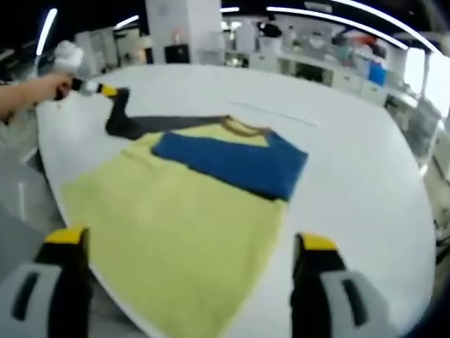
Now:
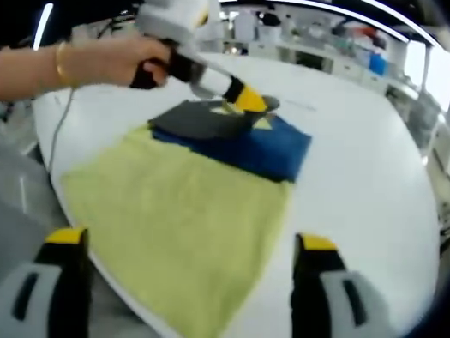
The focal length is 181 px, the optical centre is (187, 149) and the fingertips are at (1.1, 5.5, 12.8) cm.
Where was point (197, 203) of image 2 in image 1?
[193, 218]
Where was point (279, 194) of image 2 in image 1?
[272, 212]
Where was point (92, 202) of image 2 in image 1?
[90, 213]
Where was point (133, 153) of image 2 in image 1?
[132, 167]
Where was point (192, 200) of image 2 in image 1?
[188, 214]
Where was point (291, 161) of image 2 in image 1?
[286, 179]
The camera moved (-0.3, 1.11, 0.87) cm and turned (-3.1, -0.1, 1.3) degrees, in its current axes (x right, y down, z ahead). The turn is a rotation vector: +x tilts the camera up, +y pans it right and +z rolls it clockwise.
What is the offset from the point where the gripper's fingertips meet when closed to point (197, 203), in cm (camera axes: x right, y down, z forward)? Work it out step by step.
Same point in image 1: (193, 218)
Lens distortion: small
Corrected for the turn = (193, 218) rotated by (3.1, 0.1, -1.3) degrees = (195, 207)
Parallax in y = 207 − 203 = 4 px, too small to triangulate
Depth ≈ 23.4 cm
Right of the camera ≈ 1.3 cm
Down from the camera ≈ 7.2 cm
Offset = (right, down, depth) − fingertips = (1.3, 7.2, 23.4) − (1.1, 5.5, 12.8) = (0.2, 1.7, 10.6) cm
Between the fingers? no
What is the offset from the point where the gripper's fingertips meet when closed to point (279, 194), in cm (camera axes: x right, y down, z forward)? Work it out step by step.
Same point in image 1: (272, 212)
Lens distortion: too large to triangulate
Depth ≈ 22.3 cm
Right of the camera ≈ 12.7 cm
Down from the camera ≈ 6.2 cm
Offset = (right, down, depth) − fingertips = (12.7, 6.2, 22.3) − (1.1, 5.5, 12.8) = (11.6, 0.7, 9.5) cm
Between the fingers? no
